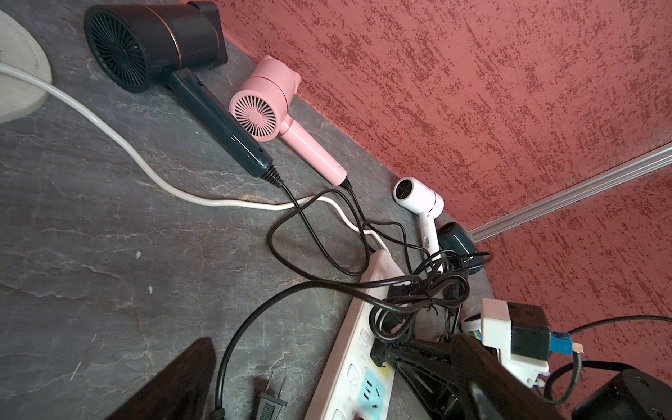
If you measured straight from the spot at <350, 305> to the spot at <581, 301> with a ruler, what would you get? Measure in cm. Number only. -> 72.2
How long would a straight line from the spot at <157, 40> to the spot at <391, 163> be? Measure in cm. Number only. -> 53.2
What's the depth to the spot at <581, 301>? Measure in cm. Number only. -> 65.8
How far into the scene is the spot at <391, 163>, counting from the camera? Measure in cm. Number only. -> 65.4
